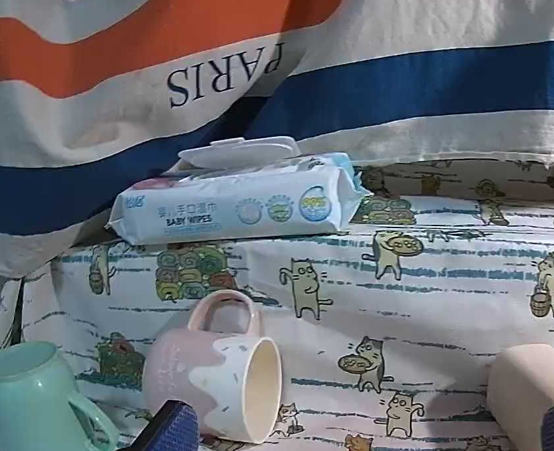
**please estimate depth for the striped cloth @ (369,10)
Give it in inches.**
It's 12.3 in away.

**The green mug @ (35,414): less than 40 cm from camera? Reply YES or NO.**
YES

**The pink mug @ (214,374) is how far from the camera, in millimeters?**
Maybe 262 mm.

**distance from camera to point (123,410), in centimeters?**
Depth: 32.0 cm.

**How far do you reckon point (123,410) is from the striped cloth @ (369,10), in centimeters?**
About 40.7 cm, straight-line.

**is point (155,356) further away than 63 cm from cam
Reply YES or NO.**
NO

